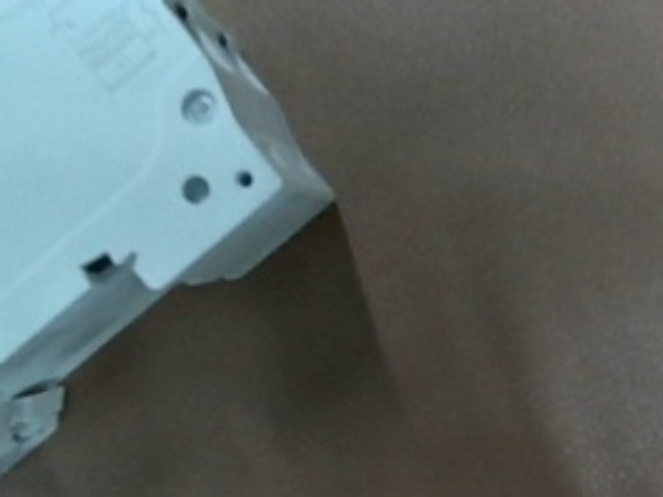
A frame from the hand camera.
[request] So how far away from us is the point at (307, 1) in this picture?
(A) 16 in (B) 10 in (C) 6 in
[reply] C
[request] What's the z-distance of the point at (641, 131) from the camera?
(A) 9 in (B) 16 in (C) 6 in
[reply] C
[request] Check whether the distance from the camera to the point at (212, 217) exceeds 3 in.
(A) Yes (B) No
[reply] A
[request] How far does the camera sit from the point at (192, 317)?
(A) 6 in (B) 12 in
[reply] A
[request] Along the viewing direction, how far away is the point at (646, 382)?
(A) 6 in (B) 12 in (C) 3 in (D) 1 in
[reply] A
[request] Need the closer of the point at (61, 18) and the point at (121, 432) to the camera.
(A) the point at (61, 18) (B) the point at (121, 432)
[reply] A
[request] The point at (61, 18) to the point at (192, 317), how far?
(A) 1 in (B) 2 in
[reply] B
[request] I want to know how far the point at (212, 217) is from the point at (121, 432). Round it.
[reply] 2 in
